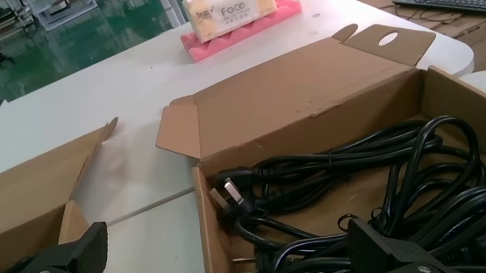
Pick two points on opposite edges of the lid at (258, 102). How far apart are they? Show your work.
Actual size: about 31.6 cm
Edge pixels: (157, 146), (425, 31)
Apparent size = sqrt((425 - 157)^2 + (146 - 31)^2) = 292 px
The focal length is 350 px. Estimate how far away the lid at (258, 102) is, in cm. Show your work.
Distance from the camera = focal length * actual size / apparent size = 350 * 31.6 / 292 = 37.9 cm
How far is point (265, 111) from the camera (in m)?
0.378
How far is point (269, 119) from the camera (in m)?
0.356
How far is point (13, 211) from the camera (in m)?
0.407
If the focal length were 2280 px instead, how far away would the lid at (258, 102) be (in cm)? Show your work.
Distance from the camera = focal length * actual size / apparent size = 2280 * 31.6 / 292 = 246.7 cm
